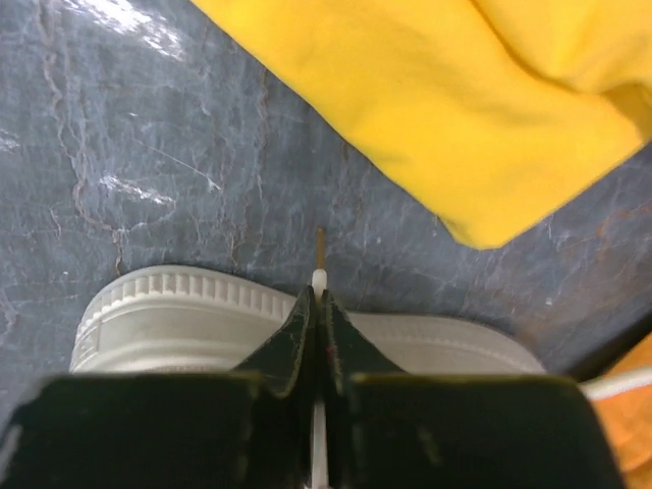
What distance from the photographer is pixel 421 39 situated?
0.357ft

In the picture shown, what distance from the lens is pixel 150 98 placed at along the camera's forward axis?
125 mm

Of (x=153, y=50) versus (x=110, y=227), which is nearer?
(x=153, y=50)

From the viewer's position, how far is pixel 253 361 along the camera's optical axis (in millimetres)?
86

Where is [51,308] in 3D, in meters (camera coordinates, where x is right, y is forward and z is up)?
(-0.118, 0.171, -0.027)

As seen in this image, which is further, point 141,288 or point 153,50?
point 141,288

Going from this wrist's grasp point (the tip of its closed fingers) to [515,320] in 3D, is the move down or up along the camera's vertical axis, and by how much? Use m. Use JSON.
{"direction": "down", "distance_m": 0.022}

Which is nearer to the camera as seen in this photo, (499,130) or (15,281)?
(499,130)

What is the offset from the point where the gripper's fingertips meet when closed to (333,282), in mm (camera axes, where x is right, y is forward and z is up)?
(6, 38, 3)

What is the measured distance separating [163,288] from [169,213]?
30mm

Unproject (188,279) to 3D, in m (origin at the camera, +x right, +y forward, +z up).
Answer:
(-0.054, 0.160, -0.014)

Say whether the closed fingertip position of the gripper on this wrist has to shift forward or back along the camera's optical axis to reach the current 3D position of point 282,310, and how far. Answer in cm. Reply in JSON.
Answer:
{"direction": "forward", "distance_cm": 2.5}

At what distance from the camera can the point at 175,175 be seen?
5.62 inches

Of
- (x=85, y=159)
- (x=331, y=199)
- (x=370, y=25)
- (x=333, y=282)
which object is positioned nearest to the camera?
(x=370, y=25)

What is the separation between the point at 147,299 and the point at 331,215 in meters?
0.079

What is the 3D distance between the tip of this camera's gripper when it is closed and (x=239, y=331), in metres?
0.034

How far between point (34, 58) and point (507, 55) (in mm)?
138

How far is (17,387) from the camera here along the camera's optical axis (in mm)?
198

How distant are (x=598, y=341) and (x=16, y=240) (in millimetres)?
320

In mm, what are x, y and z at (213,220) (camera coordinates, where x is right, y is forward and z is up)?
(-43, 156, 10)

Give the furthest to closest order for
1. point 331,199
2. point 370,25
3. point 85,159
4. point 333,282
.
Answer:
point 333,282 > point 331,199 > point 85,159 > point 370,25

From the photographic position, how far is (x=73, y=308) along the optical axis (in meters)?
0.172

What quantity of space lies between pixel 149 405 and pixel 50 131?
12.9 centimetres

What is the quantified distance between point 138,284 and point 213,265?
3.0cm

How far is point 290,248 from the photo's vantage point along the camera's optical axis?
0.171 metres

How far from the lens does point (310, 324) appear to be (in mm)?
110

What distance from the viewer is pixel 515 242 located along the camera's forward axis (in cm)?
19.0
